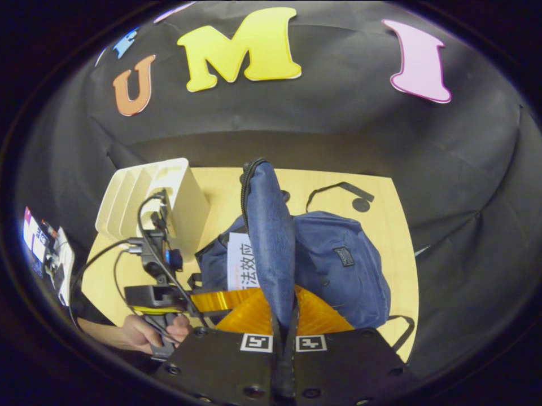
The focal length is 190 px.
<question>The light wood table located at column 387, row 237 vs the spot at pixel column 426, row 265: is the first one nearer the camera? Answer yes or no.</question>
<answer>Yes</answer>
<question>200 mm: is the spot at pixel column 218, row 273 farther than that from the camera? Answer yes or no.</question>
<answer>Yes</answer>
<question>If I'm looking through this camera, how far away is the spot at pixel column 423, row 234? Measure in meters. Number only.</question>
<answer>0.612</answer>
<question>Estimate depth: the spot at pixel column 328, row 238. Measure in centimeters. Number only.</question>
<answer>39.2</answer>
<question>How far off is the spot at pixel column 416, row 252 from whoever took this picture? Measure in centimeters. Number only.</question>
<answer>72.9</answer>
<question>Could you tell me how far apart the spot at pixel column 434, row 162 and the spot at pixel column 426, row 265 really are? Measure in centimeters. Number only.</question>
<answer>62.3</answer>
